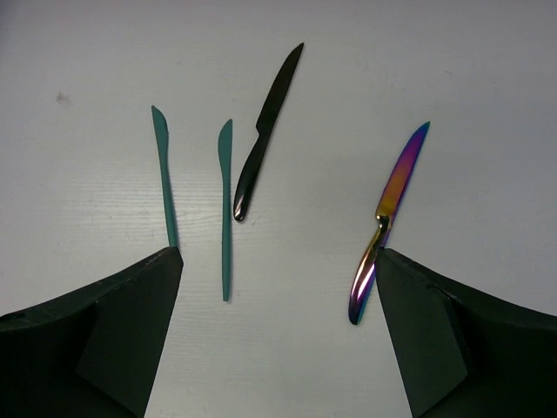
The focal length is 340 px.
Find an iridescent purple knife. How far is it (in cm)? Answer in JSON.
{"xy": [390, 209], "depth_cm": 32.4}
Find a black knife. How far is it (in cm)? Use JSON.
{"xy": [265, 131], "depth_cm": 35.6}
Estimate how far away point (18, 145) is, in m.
0.38
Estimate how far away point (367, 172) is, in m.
0.34
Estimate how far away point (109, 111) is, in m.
0.38
